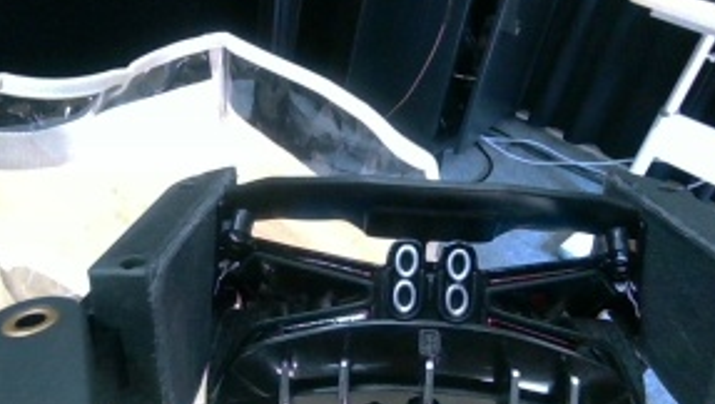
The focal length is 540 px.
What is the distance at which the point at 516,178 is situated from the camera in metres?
1.876

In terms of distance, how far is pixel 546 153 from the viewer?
2.059 meters

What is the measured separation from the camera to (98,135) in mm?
364

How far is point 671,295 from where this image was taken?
82mm

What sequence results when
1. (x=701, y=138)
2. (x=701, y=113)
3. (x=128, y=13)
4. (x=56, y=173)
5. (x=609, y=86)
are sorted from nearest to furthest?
(x=56, y=173), (x=128, y=13), (x=701, y=138), (x=701, y=113), (x=609, y=86)

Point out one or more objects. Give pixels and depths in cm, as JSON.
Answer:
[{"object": "black toy car", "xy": [422, 362], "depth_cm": 7.9}]

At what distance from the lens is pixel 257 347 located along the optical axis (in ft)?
0.270

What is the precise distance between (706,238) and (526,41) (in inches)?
76.22

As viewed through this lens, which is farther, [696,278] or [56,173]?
[56,173]

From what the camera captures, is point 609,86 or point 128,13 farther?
point 609,86

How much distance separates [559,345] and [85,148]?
1.161ft

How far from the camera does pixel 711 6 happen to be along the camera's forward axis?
3.939 feet

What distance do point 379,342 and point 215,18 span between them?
160.0 cm

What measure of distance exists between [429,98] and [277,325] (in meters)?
1.614

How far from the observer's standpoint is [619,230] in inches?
3.57

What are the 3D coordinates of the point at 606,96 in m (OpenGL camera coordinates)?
(0.928, 0.395, -1.989)

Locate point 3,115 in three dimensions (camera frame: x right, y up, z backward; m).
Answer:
(-0.197, 0.048, -0.300)

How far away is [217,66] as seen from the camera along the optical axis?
0.420 m
